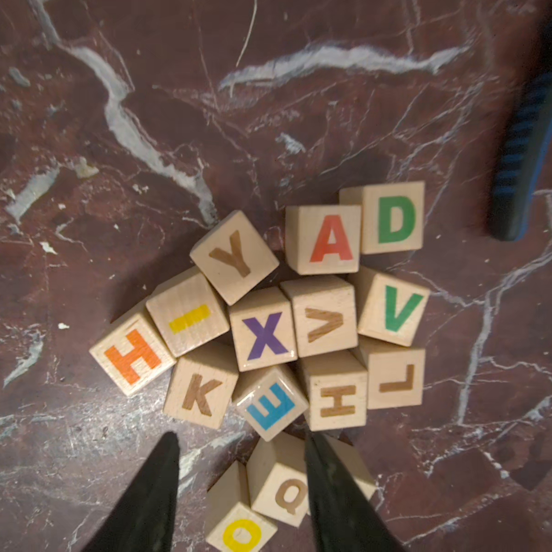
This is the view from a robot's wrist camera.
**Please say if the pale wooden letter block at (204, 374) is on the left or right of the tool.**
left

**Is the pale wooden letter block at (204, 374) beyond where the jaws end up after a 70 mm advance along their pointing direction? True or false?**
false

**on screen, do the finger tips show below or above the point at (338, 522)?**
above

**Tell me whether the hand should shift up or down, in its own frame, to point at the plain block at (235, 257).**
up

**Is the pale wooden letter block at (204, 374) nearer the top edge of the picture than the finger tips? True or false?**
true

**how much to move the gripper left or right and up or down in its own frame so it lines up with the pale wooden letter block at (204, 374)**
0.8 in to the left and 0.8 in down

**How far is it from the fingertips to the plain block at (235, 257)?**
about 2.9 in

